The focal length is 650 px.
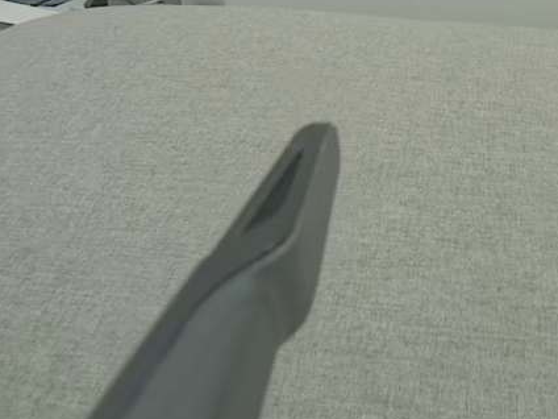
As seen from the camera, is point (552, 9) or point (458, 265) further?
point (552, 9)

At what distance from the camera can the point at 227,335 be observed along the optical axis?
0.249 ft

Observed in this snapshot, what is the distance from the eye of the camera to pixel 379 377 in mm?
223

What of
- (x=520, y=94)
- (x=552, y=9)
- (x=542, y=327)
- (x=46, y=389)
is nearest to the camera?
(x=542, y=327)

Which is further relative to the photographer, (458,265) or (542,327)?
(458,265)

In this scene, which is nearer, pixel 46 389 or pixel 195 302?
pixel 195 302

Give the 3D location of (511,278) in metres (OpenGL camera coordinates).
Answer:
(0.087, -0.027, -0.239)

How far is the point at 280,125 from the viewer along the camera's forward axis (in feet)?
1.066

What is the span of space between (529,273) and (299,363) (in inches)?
3.57

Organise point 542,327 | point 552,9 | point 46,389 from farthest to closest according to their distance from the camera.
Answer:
point 552,9
point 46,389
point 542,327

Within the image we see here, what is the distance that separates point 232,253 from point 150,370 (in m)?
0.016

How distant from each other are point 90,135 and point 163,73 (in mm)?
60

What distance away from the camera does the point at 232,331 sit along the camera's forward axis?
76mm

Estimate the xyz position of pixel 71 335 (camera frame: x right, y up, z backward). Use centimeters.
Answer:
(-7.0, -4.2, -25.9)

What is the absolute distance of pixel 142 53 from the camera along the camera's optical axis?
1.331 ft

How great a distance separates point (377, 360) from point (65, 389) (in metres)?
0.102

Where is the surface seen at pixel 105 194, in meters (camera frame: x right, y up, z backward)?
(-0.074, 0.008, -0.310)

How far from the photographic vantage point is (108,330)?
257 mm

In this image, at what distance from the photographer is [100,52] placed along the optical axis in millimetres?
413

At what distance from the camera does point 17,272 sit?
0.285 m

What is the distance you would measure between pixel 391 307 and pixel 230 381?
0.173 metres

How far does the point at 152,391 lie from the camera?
0.232 ft
